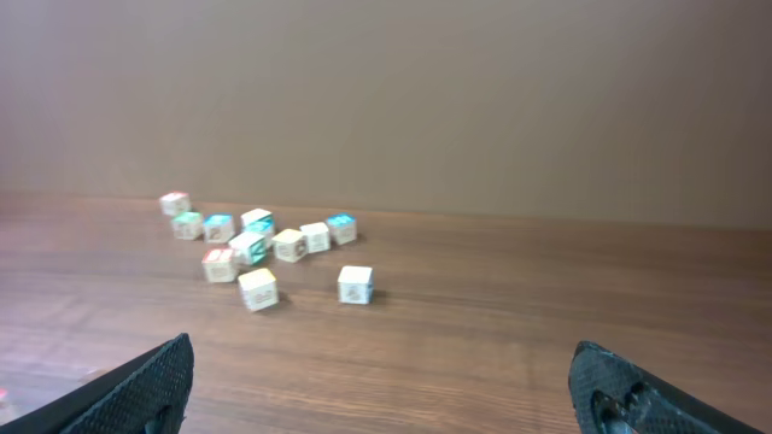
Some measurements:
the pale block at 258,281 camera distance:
0.408 metres
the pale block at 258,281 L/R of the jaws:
left
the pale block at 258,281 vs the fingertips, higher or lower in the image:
higher
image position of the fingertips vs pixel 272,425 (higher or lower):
higher
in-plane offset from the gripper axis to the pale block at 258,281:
0.131 metres left, then 0.161 metres down
